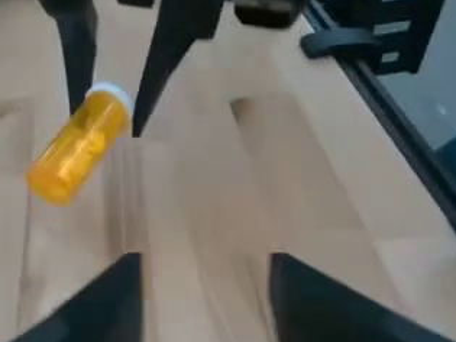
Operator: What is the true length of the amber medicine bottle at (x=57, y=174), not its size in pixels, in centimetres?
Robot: approx. 6.5 cm
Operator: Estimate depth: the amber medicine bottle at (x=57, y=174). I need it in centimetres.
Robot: approx. 20.4 cm
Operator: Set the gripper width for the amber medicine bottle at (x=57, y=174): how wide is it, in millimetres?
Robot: approx. 23 mm
